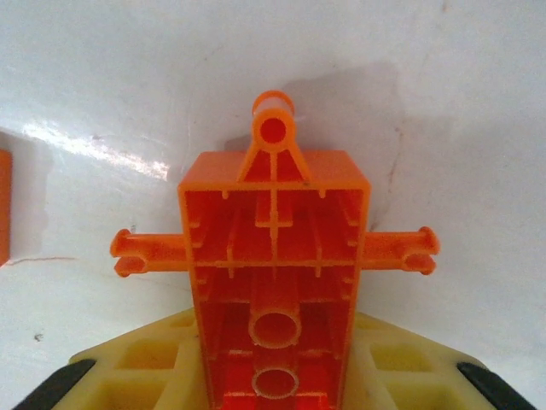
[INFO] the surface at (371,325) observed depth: 0.080m.
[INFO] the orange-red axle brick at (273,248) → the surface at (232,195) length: 0.016m.
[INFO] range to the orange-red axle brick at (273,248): 0.059m.
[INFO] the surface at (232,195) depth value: 0.069m.
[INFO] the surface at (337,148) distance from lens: 0.075m.
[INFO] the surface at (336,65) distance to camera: 0.068m.
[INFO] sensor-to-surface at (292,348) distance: 0.071m.
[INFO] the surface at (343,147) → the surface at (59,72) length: 0.061m.
